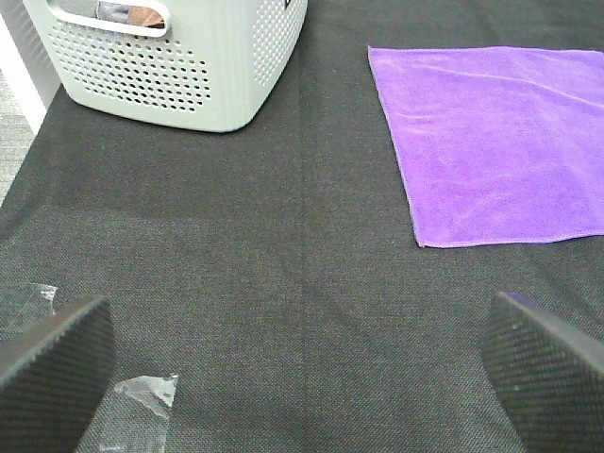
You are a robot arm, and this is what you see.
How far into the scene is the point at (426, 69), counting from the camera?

~624 mm

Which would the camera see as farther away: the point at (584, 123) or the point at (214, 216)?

The point at (584, 123)

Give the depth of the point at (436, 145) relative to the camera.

~530 mm

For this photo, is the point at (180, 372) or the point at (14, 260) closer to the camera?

The point at (180, 372)

